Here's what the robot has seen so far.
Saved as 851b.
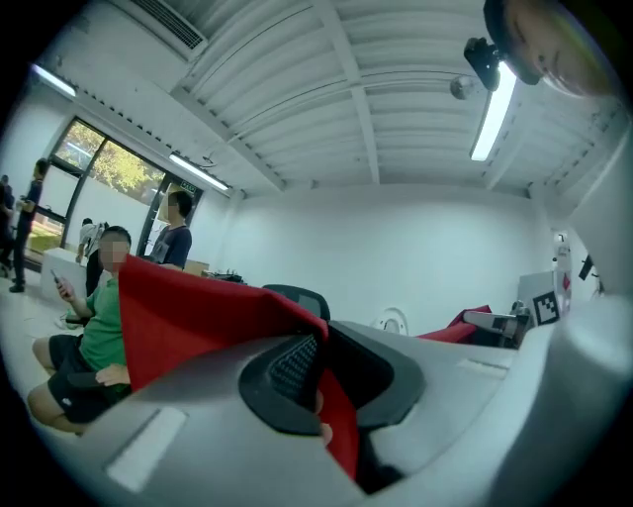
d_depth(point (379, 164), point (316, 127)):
0.36 m
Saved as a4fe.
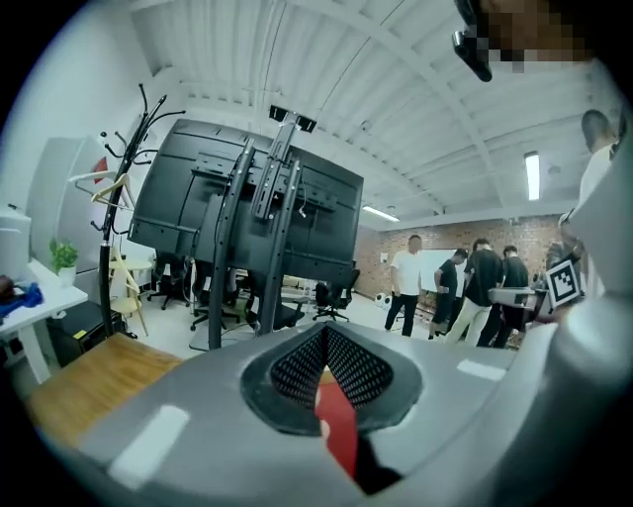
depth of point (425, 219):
3.43 m
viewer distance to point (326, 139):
1.87 m
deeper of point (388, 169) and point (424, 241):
Point (424, 241)
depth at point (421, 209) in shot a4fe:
3.53 m
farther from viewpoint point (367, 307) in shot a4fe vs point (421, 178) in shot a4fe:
Point (367, 307) in shot a4fe
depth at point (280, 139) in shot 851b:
1.74 m
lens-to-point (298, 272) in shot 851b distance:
2.15 m
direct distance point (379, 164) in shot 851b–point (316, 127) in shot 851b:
0.99 m
